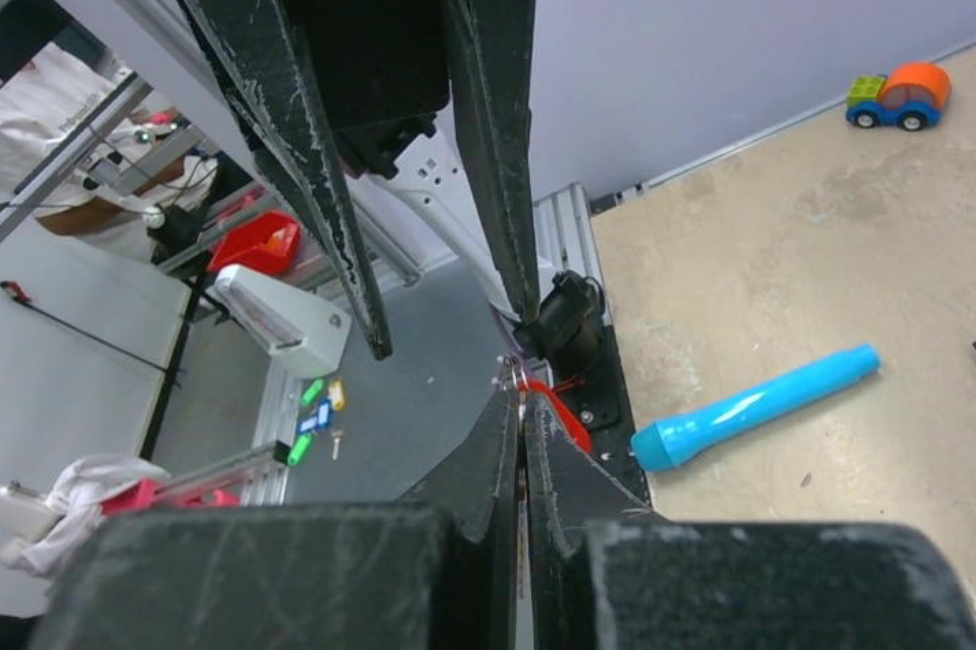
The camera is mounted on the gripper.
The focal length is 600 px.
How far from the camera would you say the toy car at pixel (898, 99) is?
Around 65.0 centimeters
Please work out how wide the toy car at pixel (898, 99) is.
Around 6.3 centimeters
